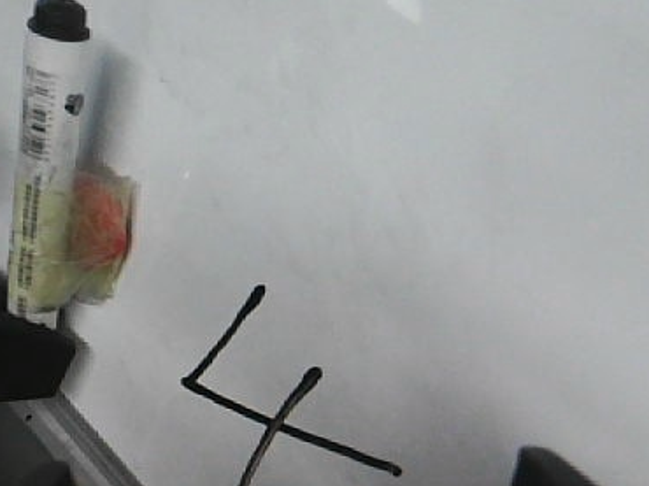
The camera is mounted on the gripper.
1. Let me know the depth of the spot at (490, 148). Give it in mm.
202 mm from the camera.
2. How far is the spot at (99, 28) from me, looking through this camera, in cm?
The depth is 26.7 cm.
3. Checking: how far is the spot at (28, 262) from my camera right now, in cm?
Around 24.8 cm.
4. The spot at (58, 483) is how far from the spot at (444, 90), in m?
About 0.139 m, straight-line.
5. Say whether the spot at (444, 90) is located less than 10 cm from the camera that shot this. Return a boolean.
false
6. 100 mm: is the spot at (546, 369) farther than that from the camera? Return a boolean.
true
